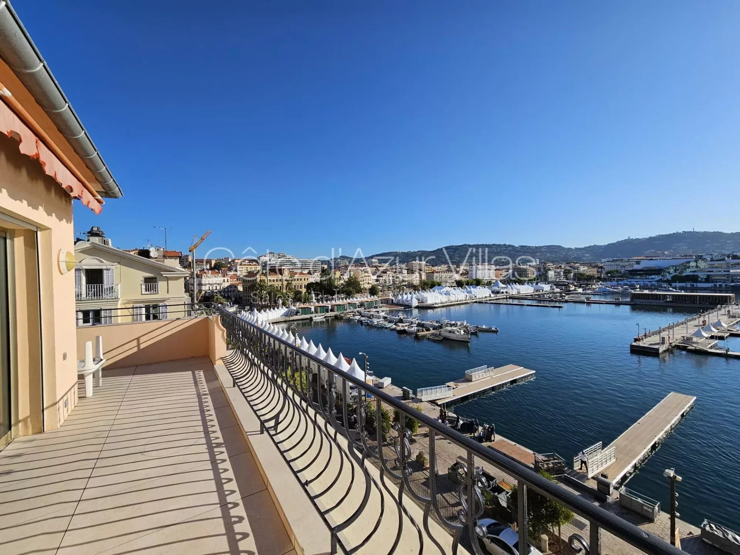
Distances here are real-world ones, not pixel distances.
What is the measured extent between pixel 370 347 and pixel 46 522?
37652mm

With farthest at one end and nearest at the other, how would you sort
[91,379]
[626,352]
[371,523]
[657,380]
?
[626,352], [657,380], [91,379], [371,523]

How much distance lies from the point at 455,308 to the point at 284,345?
77572mm

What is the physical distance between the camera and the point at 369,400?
3.26 meters

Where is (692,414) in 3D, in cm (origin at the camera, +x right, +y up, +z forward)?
(1885, -800, 2003)

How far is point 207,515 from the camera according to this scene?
232 cm

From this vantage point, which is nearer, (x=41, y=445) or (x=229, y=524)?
(x=229, y=524)

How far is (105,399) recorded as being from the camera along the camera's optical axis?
465 centimetres

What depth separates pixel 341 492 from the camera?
7.91 ft

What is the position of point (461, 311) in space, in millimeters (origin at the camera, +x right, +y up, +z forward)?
(19460, -7200, 73062)

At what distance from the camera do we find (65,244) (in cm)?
425

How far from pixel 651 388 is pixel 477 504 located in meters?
31.1

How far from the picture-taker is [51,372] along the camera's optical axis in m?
3.76

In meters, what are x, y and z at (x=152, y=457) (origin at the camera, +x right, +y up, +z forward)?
(-1.97, -1.63, 3.10)

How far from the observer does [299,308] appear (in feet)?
215

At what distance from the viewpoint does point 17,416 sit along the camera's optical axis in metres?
3.47

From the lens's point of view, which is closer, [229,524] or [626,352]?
[229,524]

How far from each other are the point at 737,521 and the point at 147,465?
60.7 feet

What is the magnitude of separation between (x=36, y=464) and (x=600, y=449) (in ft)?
59.7

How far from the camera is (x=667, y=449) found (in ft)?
53.8

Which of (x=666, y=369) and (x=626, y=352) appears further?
(x=626, y=352)

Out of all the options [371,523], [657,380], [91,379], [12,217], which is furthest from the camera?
[657,380]

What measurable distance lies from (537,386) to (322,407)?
26993mm
